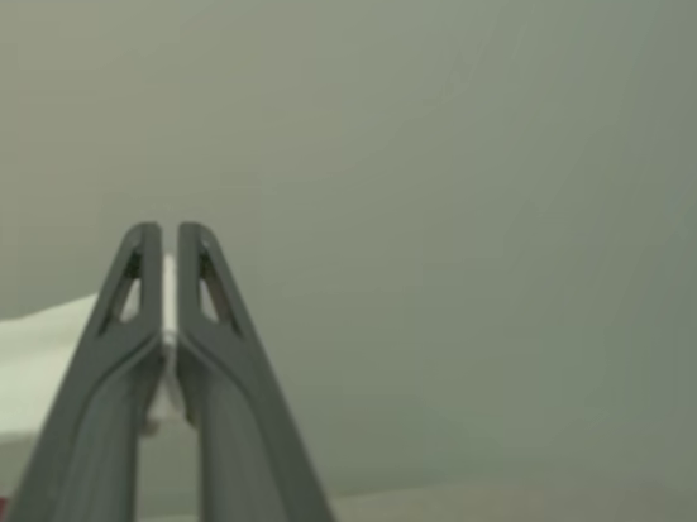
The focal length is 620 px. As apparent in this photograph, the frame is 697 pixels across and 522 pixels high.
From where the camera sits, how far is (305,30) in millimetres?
514

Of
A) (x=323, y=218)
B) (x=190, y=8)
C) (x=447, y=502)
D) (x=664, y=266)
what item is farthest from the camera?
(x=664, y=266)

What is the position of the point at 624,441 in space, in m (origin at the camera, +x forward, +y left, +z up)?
(0.742, -0.273, -0.183)

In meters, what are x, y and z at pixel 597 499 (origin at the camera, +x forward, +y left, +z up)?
(0.390, -0.130, -0.128)

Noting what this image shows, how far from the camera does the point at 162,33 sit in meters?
0.481

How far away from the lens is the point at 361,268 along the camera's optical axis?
0.600 metres

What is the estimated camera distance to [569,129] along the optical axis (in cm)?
61.0

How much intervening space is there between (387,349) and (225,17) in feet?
1.129

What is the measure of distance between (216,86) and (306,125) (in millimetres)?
85

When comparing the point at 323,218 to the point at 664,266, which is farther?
the point at 664,266

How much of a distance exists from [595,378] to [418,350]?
186mm

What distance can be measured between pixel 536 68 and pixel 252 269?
0.301 metres

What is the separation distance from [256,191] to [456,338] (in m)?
0.244

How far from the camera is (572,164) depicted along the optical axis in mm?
622

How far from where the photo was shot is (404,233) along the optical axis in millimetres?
599

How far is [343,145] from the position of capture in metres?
0.557

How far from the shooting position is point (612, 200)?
645 millimetres

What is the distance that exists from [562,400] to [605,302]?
0.350 feet

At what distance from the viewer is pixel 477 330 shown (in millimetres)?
653

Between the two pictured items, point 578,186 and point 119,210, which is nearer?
point 119,210

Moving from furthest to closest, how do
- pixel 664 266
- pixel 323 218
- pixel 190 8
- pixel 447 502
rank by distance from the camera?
pixel 664 266
pixel 323 218
pixel 190 8
pixel 447 502

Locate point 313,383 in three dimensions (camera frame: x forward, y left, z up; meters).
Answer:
(0.625, 0.036, -0.118)

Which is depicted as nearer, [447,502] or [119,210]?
[447,502]
